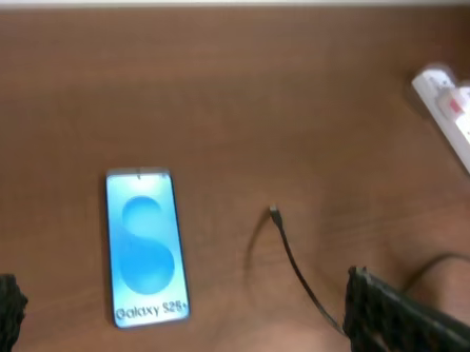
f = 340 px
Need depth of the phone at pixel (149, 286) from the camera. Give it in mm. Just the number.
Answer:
339
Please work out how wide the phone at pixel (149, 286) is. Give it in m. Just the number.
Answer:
0.073
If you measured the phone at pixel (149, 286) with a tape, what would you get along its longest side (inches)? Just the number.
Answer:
6.5
